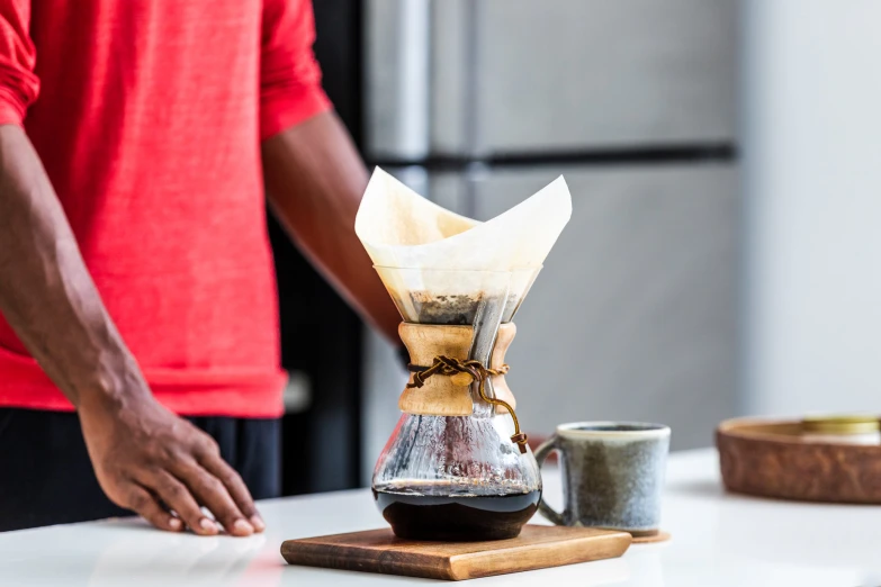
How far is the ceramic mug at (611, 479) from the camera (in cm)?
208.5
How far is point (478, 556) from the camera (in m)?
1.911
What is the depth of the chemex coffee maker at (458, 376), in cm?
191.9
